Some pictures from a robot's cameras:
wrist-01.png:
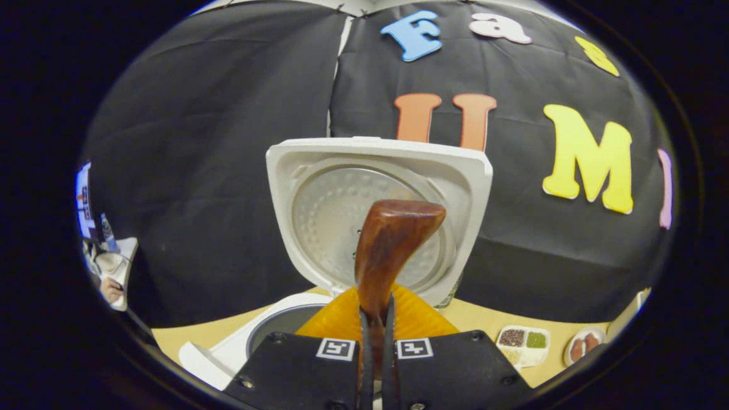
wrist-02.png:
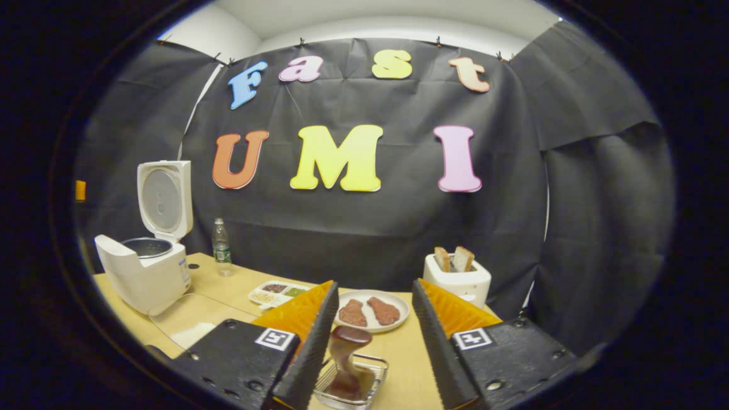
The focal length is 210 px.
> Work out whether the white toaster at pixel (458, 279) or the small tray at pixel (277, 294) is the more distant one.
The small tray
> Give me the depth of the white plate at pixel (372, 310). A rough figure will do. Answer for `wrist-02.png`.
~45 cm
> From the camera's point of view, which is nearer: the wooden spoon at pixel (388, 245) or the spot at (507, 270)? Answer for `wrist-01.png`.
The wooden spoon at pixel (388, 245)
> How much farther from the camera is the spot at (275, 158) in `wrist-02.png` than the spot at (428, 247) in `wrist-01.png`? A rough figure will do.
58 cm
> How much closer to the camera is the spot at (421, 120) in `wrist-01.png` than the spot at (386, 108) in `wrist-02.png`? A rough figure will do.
16 cm
